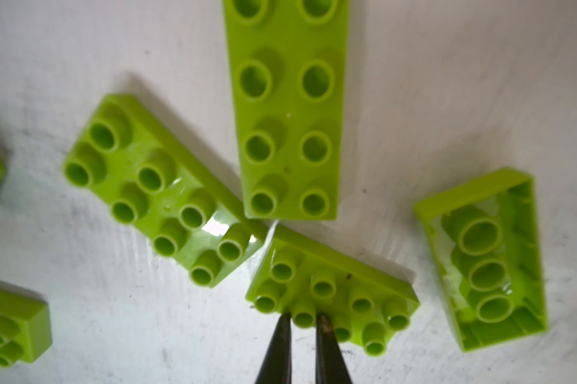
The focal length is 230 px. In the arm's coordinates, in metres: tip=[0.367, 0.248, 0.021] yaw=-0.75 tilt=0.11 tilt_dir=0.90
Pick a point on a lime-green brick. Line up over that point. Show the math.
Lime-green brick: at (479, 220)
Where the gripper would land: (305, 304)
Error right in the picture ~ 0.057 m
Error up in the picture ~ 0.049 m
Picture right, in the arm's axes = (cos(yaw), sin(yaw)) = (cos(-0.75), sin(-0.75)) = (0.732, -0.682)
Picture up, in the arm's axes = (-sin(yaw), cos(yaw)) = (0.682, 0.732)
Move = error right * picture right + error up * picture up = 0.057 * (0.732, -0.682) + 0.049 * (0.682, 0.732) = (0.075, -0.003) m
New position = tip + move = (0.367, 0.248) + (0.075, -0.003) = (0.442, 0.245) m
Length of the move = sqrt(0.075**2 + (-0.003)**2) = 0.075 m
Lined up already (within 0.02 m)? 0.075 >= 0.02, so no
